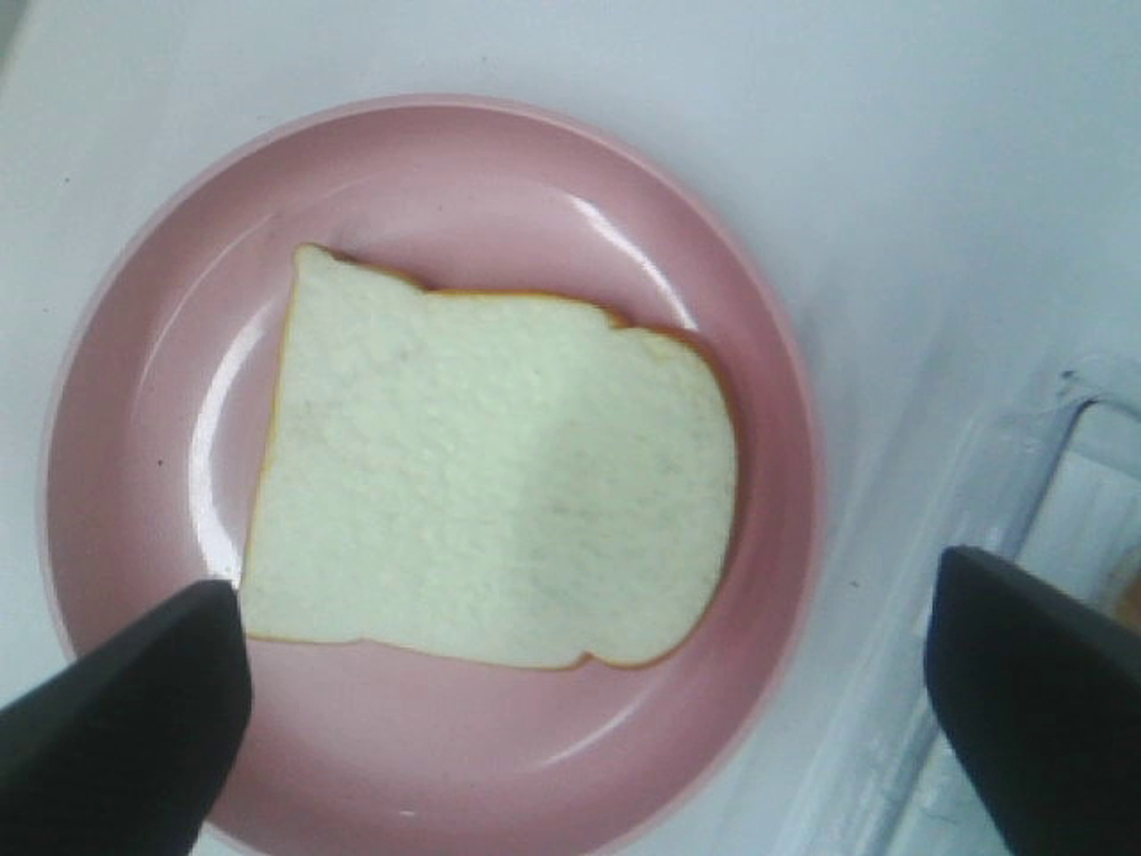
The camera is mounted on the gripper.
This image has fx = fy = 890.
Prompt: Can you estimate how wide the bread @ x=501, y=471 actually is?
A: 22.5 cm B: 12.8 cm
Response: B: 12.8 cm

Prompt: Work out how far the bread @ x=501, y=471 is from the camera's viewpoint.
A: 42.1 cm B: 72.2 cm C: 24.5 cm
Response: C: 24.5 cm

